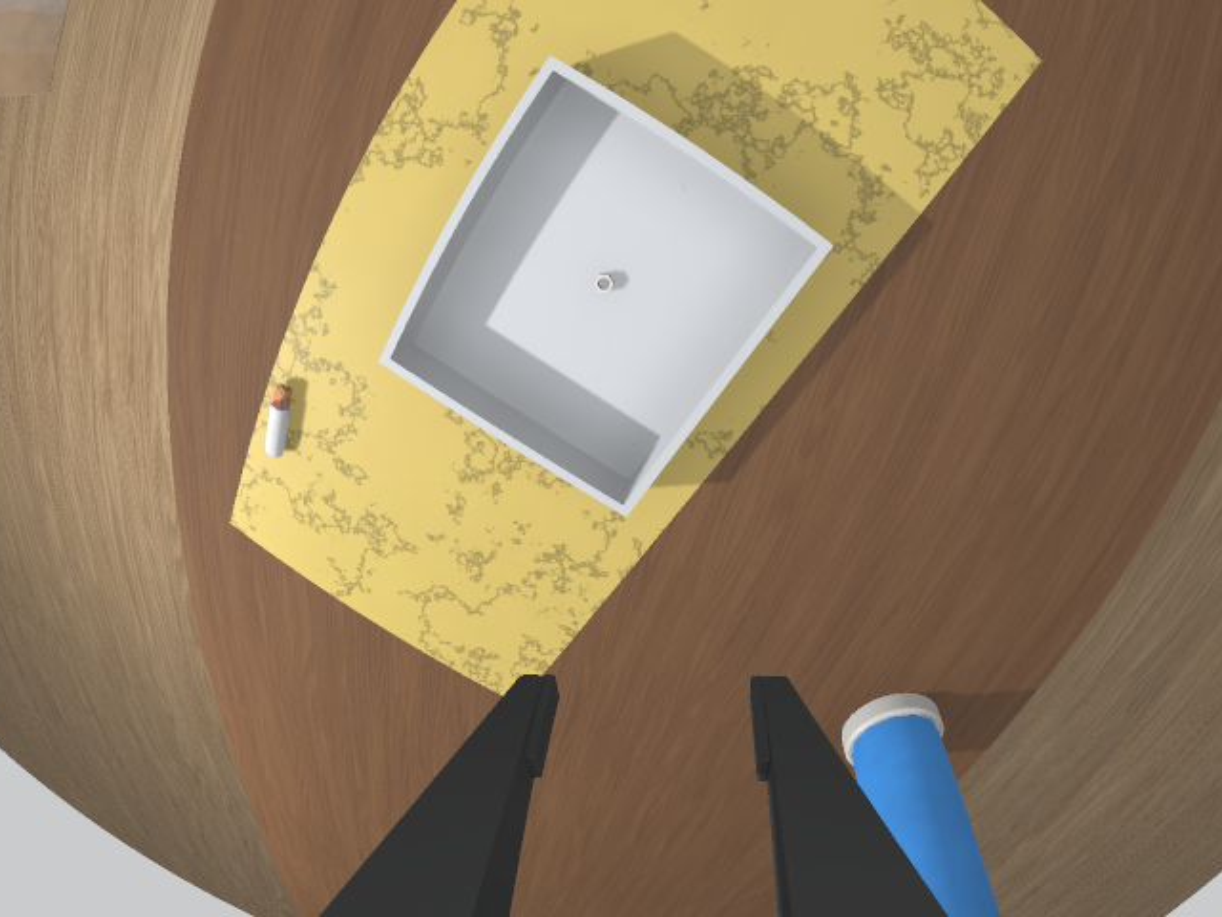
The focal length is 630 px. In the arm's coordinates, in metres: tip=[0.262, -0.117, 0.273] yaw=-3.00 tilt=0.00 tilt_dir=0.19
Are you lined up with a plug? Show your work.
Plug: pixel (277, 421)
Where the gripper would land: (681, 348)
Error right in the image ≈ -0.283 m
Error up in the image ≈ -0.033 m
Image right, in the arm's axes = (cos(yaw), sin(yaw)) = (cos(-3.00), sin(-3.00)) = (-0.990, -0.141)
Image up, in the arm's axes = (-sin(yaw), cos(yaw)) = (0.141, -0.990)
Move = error right · image right + error up · image up = -0.283 · (-0.990, -0.141) + (-0.033) · (0.141, -0.990) = (0.276, 0.073) m
Target = tip + move = (0.262, -0.117) + (0.276, 0.073) = (0.538, -0.044) m
Length of the move = √(0.276² + 0.073²) = 0.285 m
Lined up (within 0.02 m)? 0.285 ≥ 0.02, so no
